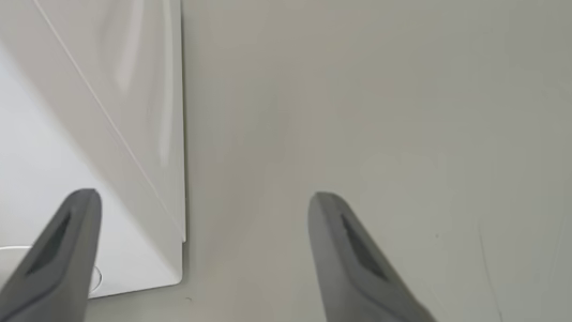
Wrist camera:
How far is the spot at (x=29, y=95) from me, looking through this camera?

It's roughly 0.217 m from the lens.

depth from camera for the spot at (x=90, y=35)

Approximately 0.292 m.

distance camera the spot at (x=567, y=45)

The spot at (x=567, y=45) sits about 0.453 m away.

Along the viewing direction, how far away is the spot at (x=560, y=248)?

About 0.373 m from the camera.

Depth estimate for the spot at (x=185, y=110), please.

Maybe 0.499 m.

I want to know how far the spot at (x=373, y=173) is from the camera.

Looks like 0.429 m.

